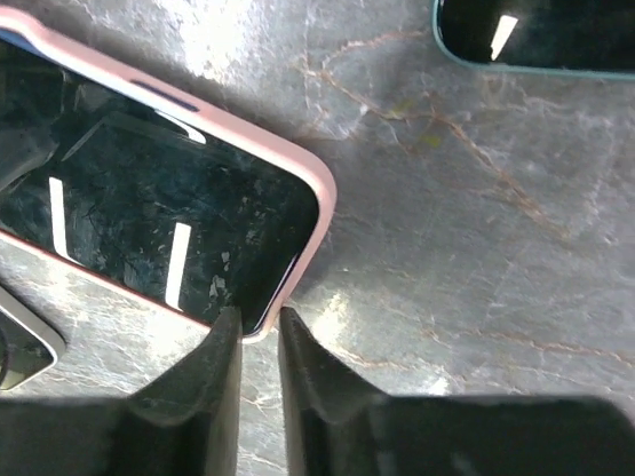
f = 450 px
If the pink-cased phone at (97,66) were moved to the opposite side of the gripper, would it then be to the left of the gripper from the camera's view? no
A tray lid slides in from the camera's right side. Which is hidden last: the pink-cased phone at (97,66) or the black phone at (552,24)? the pink-cased phone
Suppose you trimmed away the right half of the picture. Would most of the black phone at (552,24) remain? no
